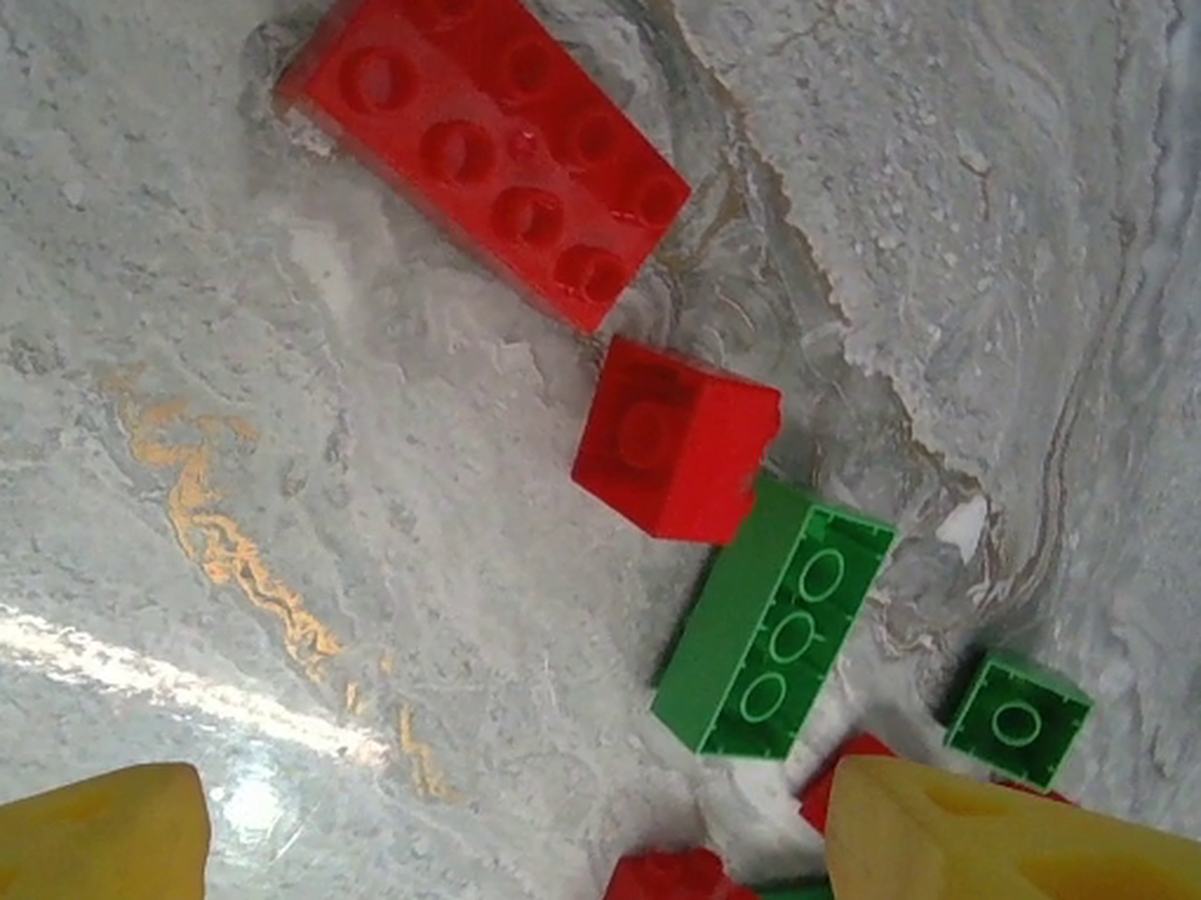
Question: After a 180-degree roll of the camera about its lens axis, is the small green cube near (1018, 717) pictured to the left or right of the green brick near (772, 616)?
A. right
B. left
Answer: B.

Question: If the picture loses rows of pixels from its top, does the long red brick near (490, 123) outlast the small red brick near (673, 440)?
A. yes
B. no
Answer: B.

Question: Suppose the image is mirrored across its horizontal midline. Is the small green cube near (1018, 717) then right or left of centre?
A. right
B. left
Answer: A.

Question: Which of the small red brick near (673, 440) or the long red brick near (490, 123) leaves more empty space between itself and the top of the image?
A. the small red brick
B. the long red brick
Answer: A.

